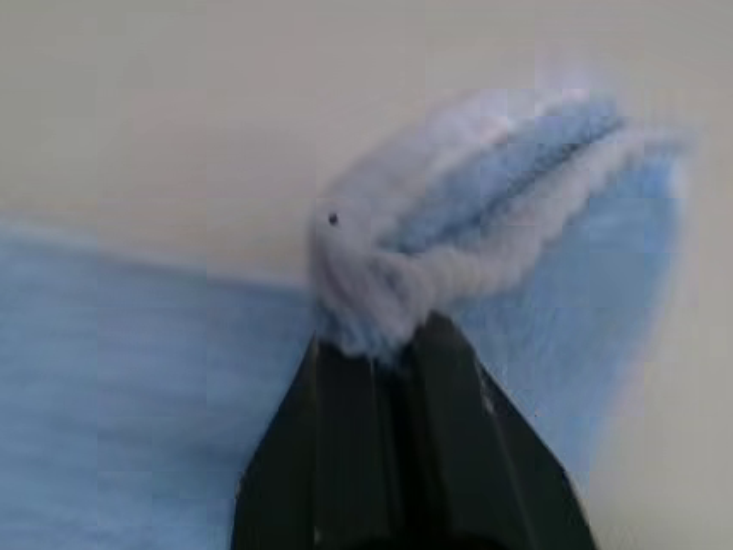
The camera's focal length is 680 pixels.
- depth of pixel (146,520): 15.9 centimetres.
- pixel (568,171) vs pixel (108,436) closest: Pixel (568,171).
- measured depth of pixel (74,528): 15.7 centimetres.
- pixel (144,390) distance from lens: 17.9 centimetres.
